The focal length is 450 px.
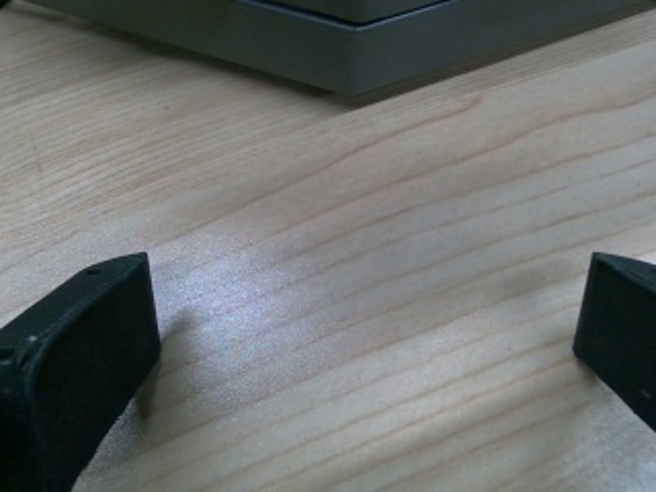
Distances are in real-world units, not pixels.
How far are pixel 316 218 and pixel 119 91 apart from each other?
0.093 m

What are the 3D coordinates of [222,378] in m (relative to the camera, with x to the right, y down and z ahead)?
(-0.027, 0.034, 0.113)

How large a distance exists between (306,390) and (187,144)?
0.091m

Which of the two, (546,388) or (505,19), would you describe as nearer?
(546,388)

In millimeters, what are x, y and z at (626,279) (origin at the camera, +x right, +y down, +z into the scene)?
(54, 6, 80)

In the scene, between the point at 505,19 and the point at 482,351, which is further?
the point at 505,19

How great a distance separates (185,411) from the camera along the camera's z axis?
11.0 cm

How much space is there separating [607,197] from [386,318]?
0.261 ft

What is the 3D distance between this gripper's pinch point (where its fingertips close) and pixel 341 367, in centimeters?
2.4

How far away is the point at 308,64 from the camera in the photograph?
14.9 cm

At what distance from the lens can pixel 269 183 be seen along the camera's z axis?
0.142m

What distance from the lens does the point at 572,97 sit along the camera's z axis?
15.7cm

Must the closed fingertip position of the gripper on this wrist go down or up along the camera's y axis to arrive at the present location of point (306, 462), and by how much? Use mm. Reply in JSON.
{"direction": "down", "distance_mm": 44}

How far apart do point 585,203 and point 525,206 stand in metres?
0.018

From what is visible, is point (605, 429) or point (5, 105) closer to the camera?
point (605, 429)

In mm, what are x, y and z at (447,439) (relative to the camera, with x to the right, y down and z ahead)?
(29, 46, 107)

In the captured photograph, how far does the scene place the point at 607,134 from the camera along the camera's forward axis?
149mm

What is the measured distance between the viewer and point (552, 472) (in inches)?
4.08

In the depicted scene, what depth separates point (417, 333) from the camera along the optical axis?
0.389ft

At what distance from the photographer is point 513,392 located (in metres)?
0.111

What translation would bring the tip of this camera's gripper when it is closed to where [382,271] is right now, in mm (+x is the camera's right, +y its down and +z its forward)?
(7, 0, 12)

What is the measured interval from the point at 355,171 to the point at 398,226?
2.5cm

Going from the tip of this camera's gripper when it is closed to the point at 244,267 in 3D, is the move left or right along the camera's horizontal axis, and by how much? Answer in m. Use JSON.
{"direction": "left", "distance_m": 0.032}

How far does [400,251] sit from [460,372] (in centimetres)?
3.6

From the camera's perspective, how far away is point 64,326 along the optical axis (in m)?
0.065
